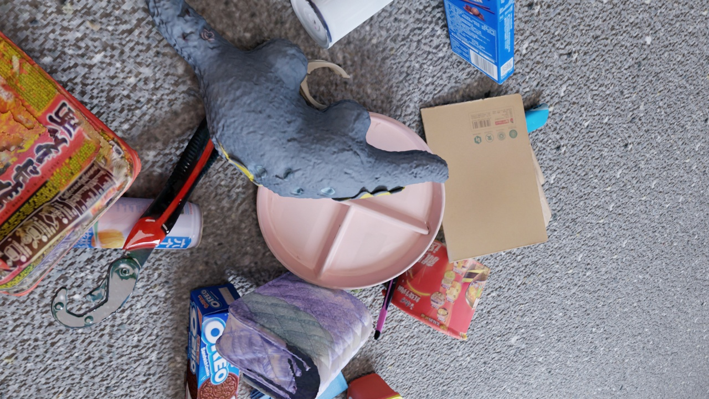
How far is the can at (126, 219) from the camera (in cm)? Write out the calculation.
Opposite edges: (78, 240), (200, 240)
Physical span: about 12.8 cm
Apparent span = 200 - 78 = 122 px
Focal length: about 510 px
Depth = focal length * physical span / apparent span = 510 * 12.8 / 122 = 53.5 cm
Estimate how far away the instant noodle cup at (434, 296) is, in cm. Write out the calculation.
Opposite edges: (399, 276), (473, 315)
Physical span: about 12.1 cm
Apparent span = sqrt((473 - 399)^2 + (315 - 276)^2) = 84 px
Depth = focal length * physical span / apparent span = 510 * 12.1 / 84 = 73.5 cm
